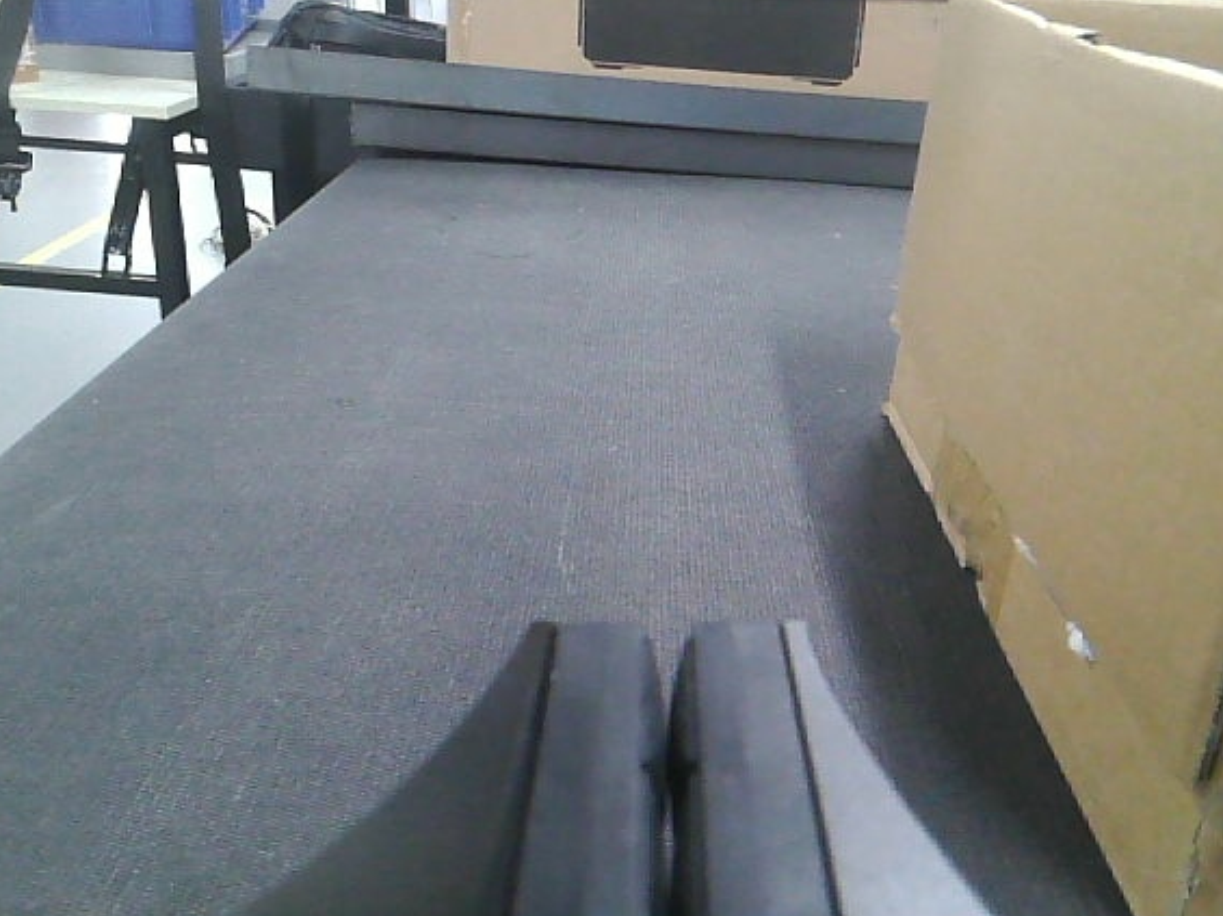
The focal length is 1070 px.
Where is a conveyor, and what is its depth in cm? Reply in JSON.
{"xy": [457, 451], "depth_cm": 48.3}
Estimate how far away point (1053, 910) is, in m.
0.28
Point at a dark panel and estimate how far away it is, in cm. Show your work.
Pixel: (724, 18)
Edge pixels: (582, 15), (860, 36)
Size in the image = √((860 - 582)² + (36 - 15)²) = 279 px
Actual size ≈ 25.9 cm
Depth = focal length · actual size / size in the image = 1070 · 25.9 / 279 = 99.3 cm
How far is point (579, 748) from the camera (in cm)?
8.2
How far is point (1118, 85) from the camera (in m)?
0.28
